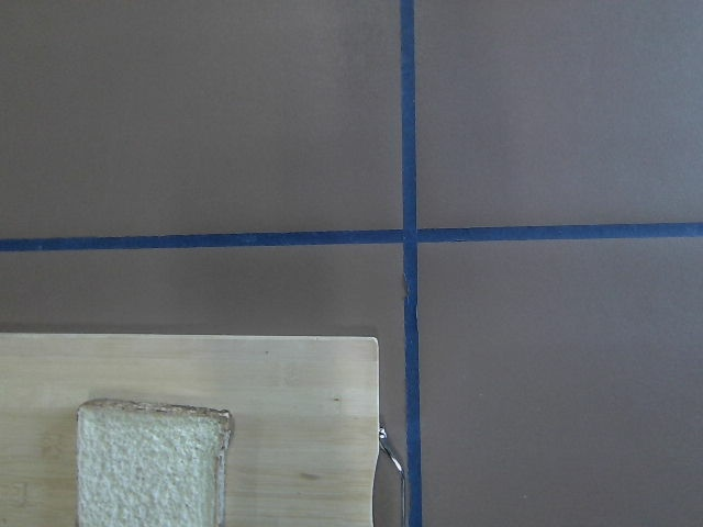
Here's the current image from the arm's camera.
Q: Tell me the distance from the viewpoint to the spot at [462, 203].
A: 38.0 cm
Q: Estimate depth: the spot at [598, 253].
A: 37.2 cm
Q: Looking at this photo, what's the depth of the spot at [579, 222]?
A: 37.4 cm
